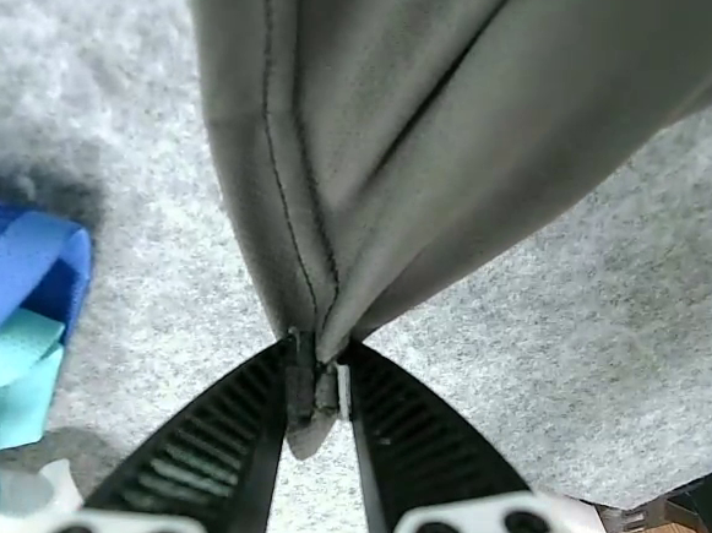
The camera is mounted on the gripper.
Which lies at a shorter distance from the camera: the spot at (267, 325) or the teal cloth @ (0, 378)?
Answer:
teal cloth @ (0, 378)
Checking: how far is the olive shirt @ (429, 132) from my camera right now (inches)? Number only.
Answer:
5.1
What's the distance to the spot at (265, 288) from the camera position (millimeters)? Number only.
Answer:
142
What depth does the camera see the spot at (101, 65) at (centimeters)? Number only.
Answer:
11.2
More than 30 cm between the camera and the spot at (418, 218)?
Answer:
Nope
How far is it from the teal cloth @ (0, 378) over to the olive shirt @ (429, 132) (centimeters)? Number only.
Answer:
11.2
